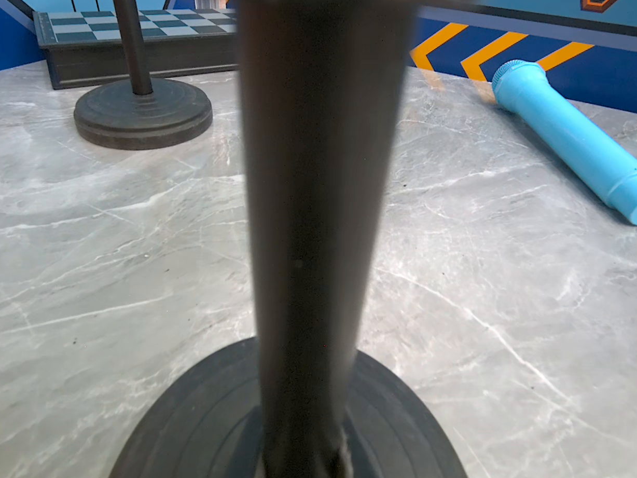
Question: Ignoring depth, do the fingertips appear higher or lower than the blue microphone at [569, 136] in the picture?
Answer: Lower.

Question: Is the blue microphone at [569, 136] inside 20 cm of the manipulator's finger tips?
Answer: No.

